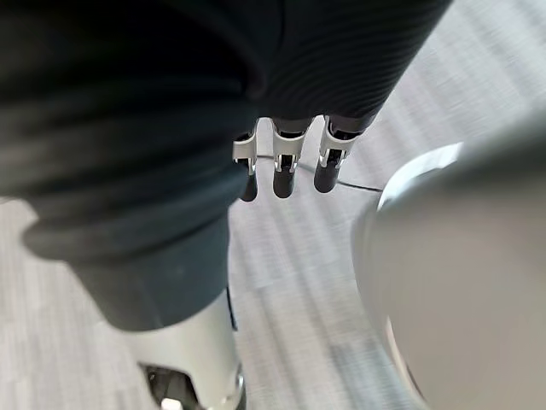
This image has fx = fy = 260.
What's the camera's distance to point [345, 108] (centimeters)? 9.2 cm from the camera.
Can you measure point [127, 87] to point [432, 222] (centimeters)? Close to 16.2 cm.
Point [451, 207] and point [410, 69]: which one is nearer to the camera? point [451, 207]
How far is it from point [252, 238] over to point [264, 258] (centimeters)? I get 5.9 cm.
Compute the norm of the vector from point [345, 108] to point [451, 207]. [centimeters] That's roughly 9.7 cm.
